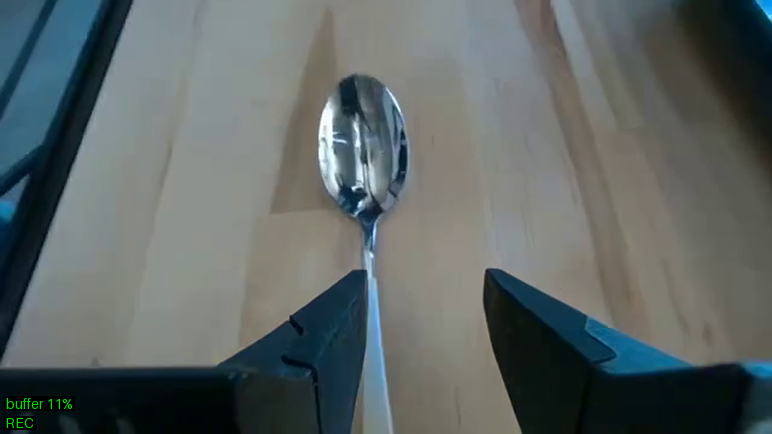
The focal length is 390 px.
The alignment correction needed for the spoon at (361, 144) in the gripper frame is 2.2 centimeters to the left and 3.2 centimeters up.
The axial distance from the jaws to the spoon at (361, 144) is 4.0 centimeters.
